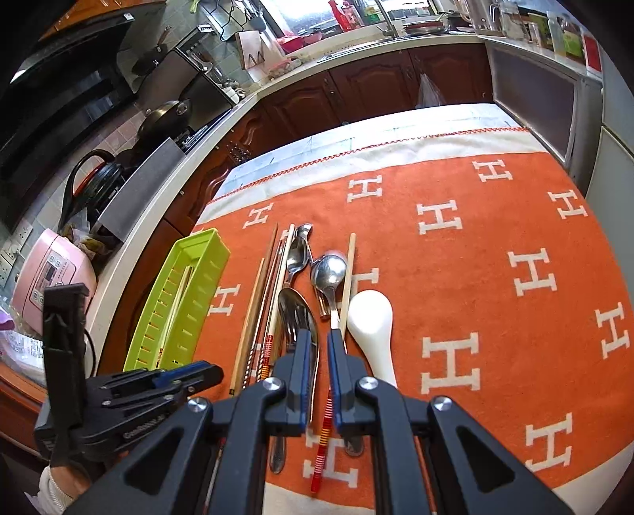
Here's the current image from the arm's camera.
Query: Where along the depth axis is the surface at <377, 138>, counting from the camera in metres?
Result: 0.367 m or so.
Query: which is nearer, the surface at <206, 211> or the surface at <319, 419>
Result: The surface at <319, 419> is in front.
Query: What's the camera depth reading for the surface at <462, 176> in metres?
Result: Depth: 0.241 m.
Query: Less than 0.8 m between the lens and the surface at <284, 206>? (yes/no)
Result: yes
Query: Estimate depth: the surface at <184, 203>. Measure in metres.
Result: Roughly 0.557 m from the viewpoint.
Query: How distant is the surface at <377, 138> from the surface at <319, 419> in metres?
Result: Straight line: 0.417 m.
